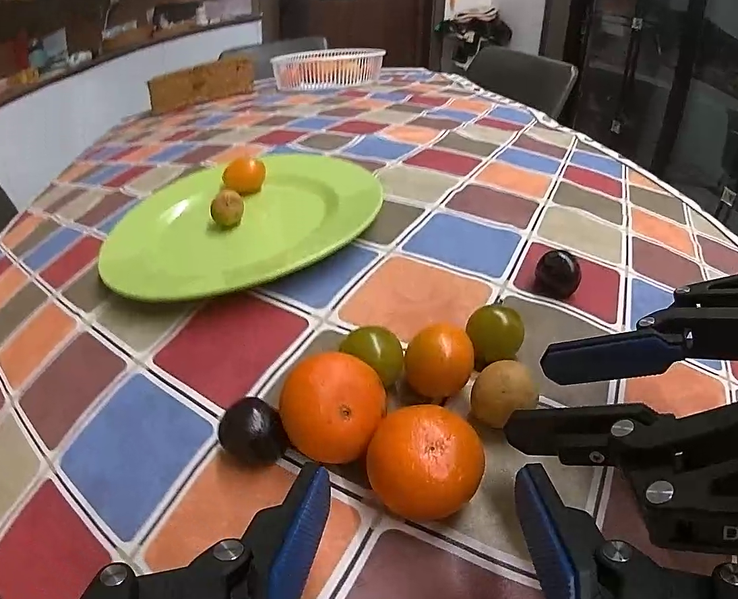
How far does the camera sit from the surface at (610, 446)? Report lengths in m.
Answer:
0.096 meters
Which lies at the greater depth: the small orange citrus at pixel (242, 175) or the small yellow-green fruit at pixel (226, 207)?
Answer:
The small orange citrus
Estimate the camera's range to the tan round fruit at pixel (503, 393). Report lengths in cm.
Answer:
15.1 centimeters
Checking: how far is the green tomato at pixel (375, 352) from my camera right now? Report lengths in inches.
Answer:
6.6 inches
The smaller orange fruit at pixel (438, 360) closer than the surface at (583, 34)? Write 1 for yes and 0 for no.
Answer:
1
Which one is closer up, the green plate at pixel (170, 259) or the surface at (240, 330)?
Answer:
The surface at (240, 330)
